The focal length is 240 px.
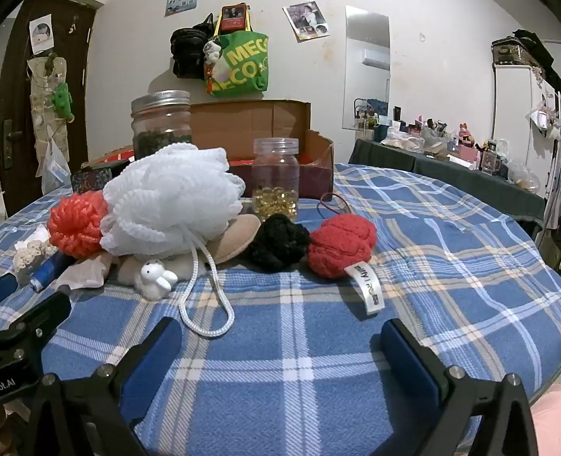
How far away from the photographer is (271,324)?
0.111 metres

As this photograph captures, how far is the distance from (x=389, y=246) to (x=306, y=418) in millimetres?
154

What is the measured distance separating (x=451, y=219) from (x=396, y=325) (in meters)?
0.263

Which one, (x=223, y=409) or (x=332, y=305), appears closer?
(x=223, y=409)

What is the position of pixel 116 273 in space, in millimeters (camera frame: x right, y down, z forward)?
(-119, 30, 142)

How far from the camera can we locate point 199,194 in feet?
0.388

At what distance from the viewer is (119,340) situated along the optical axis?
0.303ft

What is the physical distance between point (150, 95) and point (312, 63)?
1342mm

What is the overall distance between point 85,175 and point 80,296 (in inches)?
5.92

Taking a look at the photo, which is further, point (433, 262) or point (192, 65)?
point (192, 65)

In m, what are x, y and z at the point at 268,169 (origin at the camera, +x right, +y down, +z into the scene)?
(-0.010, -0.050, 0.202)

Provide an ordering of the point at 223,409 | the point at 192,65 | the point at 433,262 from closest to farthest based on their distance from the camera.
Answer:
the point at 223,409 → the point at 433,262 → the point at 192,65

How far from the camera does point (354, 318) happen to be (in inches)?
4.54

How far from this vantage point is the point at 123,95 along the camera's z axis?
113.9 cm

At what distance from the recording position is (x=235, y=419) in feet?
0.212

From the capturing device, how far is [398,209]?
28.2 cm

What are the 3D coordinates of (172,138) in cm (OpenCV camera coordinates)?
(-9.1, -7.9, 18.0)

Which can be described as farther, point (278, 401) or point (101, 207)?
point (101, 207)

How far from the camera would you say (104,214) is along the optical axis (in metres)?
0.134

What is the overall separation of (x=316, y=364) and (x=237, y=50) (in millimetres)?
1335

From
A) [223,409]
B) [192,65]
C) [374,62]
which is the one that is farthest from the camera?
[374,62]

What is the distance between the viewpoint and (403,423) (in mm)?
59

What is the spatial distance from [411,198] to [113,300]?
38.2 cm
